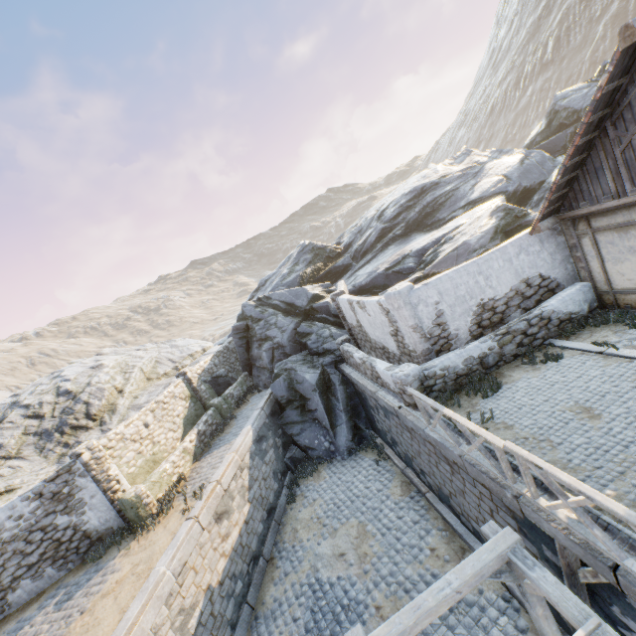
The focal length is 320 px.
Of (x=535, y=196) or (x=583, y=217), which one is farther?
(x=535, y=196)

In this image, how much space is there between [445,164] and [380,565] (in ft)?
85.3

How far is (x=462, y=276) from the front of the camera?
29.6 ft

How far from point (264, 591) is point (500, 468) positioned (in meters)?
8.85

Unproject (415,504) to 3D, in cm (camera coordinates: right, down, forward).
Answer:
(315, 599, 1023)

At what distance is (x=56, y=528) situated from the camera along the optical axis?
33.2 ft

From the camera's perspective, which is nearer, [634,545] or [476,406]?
[634,545]

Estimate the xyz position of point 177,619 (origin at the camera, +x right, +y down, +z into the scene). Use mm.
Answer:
(-3410, 7313, 7711)

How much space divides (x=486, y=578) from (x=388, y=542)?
17.5 feet

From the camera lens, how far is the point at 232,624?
352 inches

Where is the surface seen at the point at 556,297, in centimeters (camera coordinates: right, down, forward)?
(673, -57, 896)

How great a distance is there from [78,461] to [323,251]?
1988 cm

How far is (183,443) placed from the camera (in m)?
13.4

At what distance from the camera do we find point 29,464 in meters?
14.6

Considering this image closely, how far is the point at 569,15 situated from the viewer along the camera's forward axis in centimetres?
7050

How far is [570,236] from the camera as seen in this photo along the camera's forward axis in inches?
340

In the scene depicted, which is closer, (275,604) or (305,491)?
(275,604)

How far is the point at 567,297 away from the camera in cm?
879

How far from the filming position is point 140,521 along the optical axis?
10.3m

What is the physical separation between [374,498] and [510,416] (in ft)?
20.9

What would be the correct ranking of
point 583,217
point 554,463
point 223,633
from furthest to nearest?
1. point 223,633
2. point 583,217
3. point 554,463

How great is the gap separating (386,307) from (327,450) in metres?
8.34

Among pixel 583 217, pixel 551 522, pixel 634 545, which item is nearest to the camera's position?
pixel 634 545
